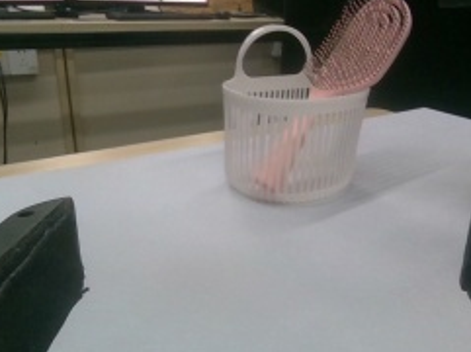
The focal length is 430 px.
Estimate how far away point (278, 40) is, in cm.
153.6
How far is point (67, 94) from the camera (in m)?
1.437
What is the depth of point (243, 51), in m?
0.380
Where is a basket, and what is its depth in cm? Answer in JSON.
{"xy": [294, 133], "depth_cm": 33.6}
